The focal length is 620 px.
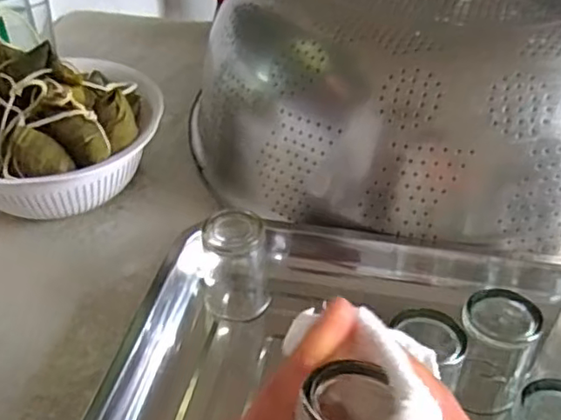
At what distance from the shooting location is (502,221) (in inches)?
19.33

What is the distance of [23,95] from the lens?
522 mm

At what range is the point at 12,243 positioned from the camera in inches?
22.47

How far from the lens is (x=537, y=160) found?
47.2 cm

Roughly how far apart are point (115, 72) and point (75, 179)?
153mm

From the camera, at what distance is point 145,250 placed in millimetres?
554

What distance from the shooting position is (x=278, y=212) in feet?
1.82

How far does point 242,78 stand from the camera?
0.60m

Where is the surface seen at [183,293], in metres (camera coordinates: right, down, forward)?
(-0.078, 0.067, 0.477)

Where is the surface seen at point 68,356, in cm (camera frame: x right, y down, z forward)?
(-16.3, 11.3, 45.1)

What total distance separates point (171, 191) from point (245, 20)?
6.92 inches

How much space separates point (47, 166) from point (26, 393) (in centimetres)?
18.5

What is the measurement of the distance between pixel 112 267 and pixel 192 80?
0.35 meters

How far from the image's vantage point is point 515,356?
39.4cm

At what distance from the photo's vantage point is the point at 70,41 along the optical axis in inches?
32.79

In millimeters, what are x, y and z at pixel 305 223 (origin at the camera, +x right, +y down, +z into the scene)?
(21, 15, 568)
